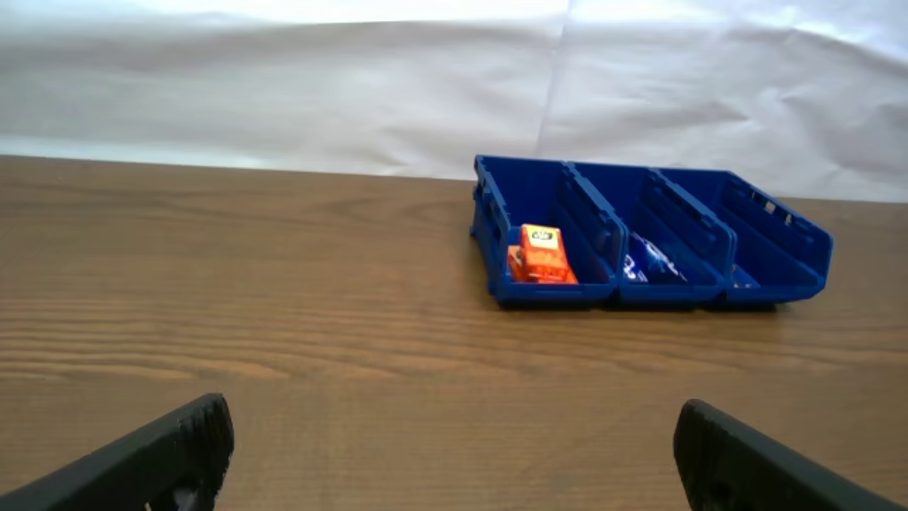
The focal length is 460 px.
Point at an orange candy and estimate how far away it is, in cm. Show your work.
Pixel: (544, 256)
Edges: (507, 254), (565, 254)
Span in the image = 565 - 507 = 58 px
True span ~ 5.0 cm
Depth = focal length * true span / span in the image = 460 * 5.0 / 58 = 39.7 cm
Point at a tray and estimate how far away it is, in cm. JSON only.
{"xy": [488, 243], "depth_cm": 42.6}
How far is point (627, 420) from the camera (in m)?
0.31
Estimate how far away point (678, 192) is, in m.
0.45
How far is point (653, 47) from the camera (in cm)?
55.2
